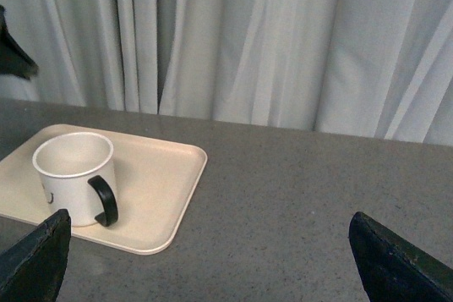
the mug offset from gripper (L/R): 15.7 centimeters left.
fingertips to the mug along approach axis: 30.8 centimeters.
